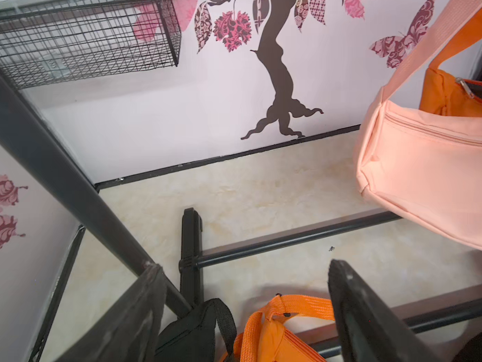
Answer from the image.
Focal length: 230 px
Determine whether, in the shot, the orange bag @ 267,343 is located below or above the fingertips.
below
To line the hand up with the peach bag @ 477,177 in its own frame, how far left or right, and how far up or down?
right 9.9in, down 2.1in
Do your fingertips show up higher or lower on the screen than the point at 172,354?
higher
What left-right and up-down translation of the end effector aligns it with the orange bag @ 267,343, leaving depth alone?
right 1.3in, down 11.0in
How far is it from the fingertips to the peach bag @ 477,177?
around 11.7in
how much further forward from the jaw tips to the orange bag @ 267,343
around 4.2in
